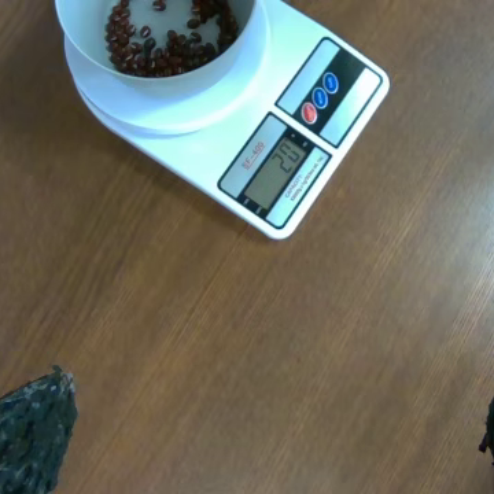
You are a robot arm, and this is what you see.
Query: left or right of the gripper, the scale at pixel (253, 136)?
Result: left
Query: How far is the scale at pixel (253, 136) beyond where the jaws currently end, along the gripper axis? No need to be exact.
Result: about 25 cm
